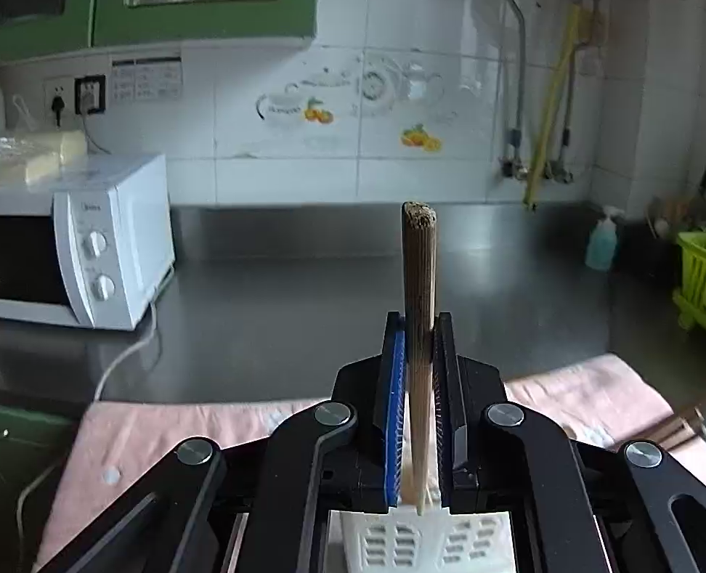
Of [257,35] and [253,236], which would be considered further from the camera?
[253,236]

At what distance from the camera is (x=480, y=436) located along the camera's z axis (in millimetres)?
82

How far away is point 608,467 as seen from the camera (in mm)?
71

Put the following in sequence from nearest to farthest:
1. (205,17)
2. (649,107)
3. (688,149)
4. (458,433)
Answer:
1. (458,433)
2. (205,17)
3. (649,107)
4. (688,149)

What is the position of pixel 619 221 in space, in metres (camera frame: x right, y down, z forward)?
(0.654, -0.145, 0.955)

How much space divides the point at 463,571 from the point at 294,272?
72.9 centimetres

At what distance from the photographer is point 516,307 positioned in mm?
832

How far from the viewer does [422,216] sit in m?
0.105

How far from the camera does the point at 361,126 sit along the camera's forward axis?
3.131ft

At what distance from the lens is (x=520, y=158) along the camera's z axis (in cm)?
101.9

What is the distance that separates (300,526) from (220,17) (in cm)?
66.6

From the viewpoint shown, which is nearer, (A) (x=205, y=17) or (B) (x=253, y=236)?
(A) (x=205, y=17)

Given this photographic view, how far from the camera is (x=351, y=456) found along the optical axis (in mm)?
82

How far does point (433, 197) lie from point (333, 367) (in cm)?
56.1

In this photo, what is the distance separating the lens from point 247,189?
0.985 m

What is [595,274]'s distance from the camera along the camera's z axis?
0.967 metres

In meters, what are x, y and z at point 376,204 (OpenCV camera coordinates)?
(0.054, -0.190, 1.025)

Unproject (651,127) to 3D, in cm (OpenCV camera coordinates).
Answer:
(72.8, -37.2, 87.0)

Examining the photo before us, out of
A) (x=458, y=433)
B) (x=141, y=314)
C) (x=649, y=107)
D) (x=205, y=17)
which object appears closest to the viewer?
(x=458, y=433)

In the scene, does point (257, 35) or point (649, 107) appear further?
point (649, 107)

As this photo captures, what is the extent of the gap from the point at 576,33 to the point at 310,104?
0.665 m

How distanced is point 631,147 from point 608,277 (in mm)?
335

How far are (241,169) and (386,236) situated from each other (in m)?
0.374
